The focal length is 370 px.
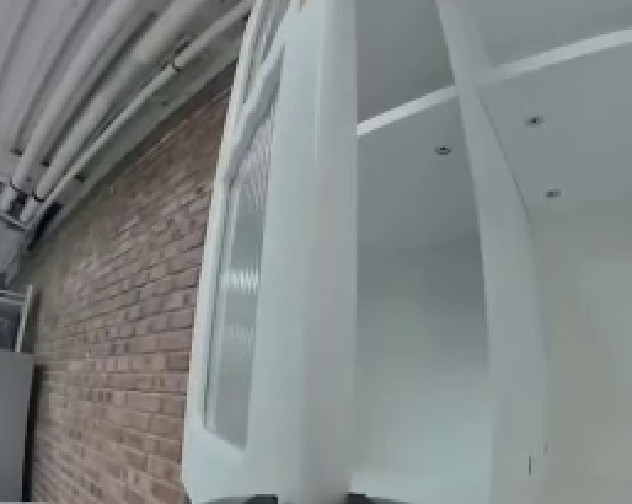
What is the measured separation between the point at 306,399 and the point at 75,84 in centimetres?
176.3

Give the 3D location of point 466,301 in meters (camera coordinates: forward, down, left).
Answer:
(0.453, 0.059, -0.190)

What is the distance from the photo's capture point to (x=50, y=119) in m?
1.54

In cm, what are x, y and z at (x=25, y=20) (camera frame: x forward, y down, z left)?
(145.1, -118.5, 137.4)

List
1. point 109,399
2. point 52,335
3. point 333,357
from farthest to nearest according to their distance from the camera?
1. point 52,335
2. point 109,399
3. point 333,357

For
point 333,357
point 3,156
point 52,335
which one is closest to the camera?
point 333,357

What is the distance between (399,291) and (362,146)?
0.773ft

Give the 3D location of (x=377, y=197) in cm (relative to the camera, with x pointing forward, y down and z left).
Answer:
(43.3, -6.3, -7.1)

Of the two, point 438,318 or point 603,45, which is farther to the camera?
point 438,318

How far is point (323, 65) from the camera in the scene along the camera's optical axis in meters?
0.15

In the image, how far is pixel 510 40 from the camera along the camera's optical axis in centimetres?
49.1

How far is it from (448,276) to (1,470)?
2355 millimetres

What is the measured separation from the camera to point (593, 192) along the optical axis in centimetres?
36.6

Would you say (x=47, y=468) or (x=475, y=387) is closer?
(x=475, y=387)

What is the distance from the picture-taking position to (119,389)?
1111 millimetres

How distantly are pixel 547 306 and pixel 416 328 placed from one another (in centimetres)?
16.7

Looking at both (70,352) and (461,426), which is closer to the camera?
(461,426)

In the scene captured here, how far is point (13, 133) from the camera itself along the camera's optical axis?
2.18 meters

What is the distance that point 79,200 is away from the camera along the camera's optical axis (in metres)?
2.23

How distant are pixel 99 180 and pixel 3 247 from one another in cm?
192.2

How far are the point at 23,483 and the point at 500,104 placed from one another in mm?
2552

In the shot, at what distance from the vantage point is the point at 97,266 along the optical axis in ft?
5.26

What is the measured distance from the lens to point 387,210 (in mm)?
452
